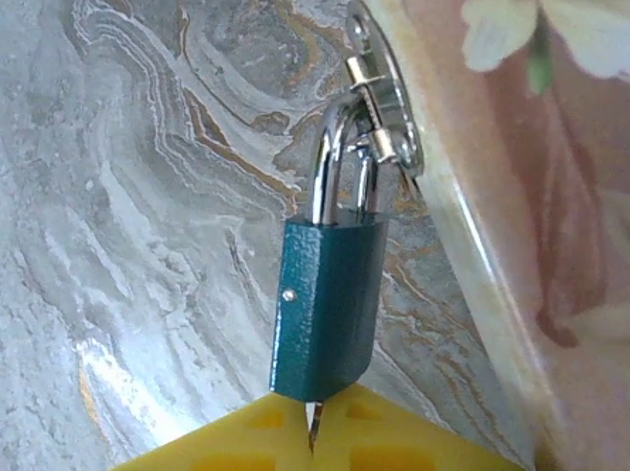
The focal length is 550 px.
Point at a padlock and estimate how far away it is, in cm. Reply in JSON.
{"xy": [333, 256], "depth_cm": 7.5}
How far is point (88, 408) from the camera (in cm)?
15.1
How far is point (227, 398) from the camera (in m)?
0.143
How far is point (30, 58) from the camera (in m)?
0.170
